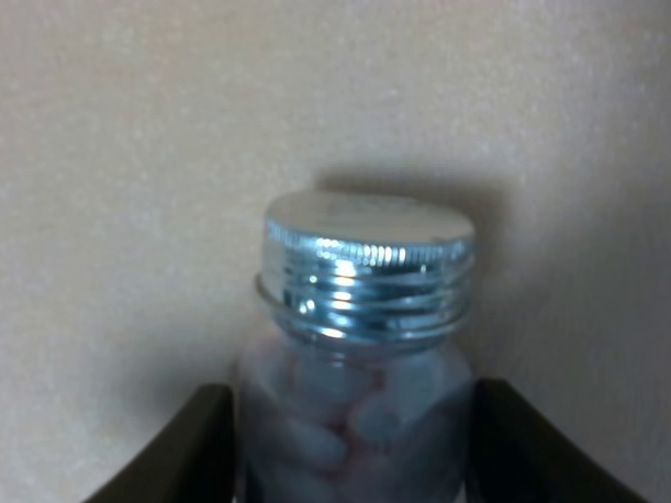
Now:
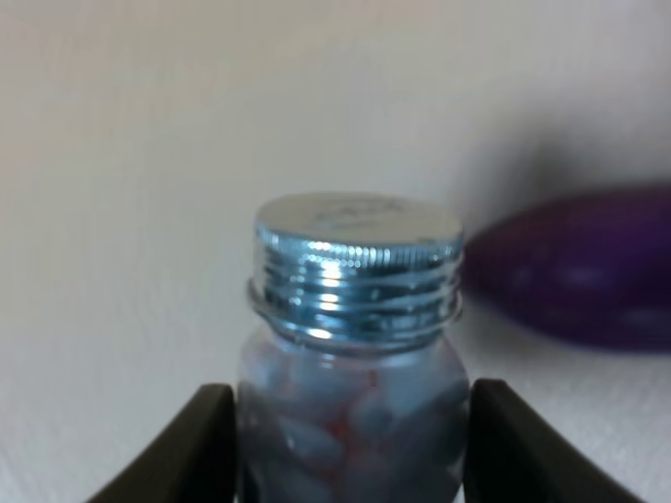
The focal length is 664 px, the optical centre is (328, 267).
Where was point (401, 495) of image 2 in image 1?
moved
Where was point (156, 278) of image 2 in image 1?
out of view
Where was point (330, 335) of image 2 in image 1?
moved
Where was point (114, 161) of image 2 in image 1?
out of view
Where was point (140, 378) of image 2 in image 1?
out of view
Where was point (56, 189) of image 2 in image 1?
out of view
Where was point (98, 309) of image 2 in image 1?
out of view
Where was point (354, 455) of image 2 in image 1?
moved
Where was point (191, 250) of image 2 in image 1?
out of view
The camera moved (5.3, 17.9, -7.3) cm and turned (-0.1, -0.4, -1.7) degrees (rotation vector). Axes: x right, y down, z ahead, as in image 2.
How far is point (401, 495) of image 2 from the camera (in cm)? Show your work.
Same point in image 1: it moved, so can't triangulate
Depth by eye ≈ 9.8 cm
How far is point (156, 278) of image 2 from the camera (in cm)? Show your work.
Same point in image 1: out of view, so can't triangulate
Depth by eye ≈ 21.7 cm
